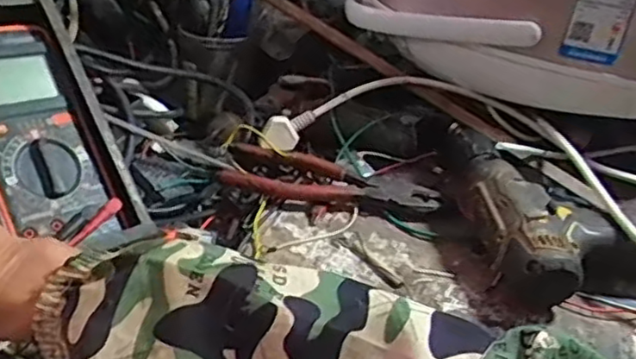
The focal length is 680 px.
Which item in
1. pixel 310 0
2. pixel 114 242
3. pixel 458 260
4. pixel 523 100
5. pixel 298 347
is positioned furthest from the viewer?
pixel 310 0

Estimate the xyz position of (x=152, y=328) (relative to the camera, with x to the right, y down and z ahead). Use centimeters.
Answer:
(-8.7, 7.8, 35.2)

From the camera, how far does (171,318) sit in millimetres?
357

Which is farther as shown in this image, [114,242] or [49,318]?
[114,242]

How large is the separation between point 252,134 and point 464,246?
21.0 cm

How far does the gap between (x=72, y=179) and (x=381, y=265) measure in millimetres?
236

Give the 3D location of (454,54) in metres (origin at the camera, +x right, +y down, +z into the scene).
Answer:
(0.122, -0.111, 0.602)

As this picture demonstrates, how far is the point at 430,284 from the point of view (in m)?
0.50

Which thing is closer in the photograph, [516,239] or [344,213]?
[516,239]

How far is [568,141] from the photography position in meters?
0.60

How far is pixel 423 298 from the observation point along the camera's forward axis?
0.49m

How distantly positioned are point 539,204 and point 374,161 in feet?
0.55

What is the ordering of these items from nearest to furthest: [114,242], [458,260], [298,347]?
[298,347]
[114,242]
[458,260]

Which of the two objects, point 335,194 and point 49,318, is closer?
point 49,318

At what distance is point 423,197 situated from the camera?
570 mm

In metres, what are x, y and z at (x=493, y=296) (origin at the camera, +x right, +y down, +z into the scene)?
(0.128, 0.085, 0.492)

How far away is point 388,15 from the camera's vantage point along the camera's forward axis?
628 mm

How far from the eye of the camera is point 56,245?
15.73 inches

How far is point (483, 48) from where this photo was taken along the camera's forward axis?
0.58 metres

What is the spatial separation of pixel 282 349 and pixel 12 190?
23.1 centimetres

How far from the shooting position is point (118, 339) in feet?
1.14

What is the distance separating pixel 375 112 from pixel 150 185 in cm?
21.8

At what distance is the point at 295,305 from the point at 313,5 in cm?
49.6
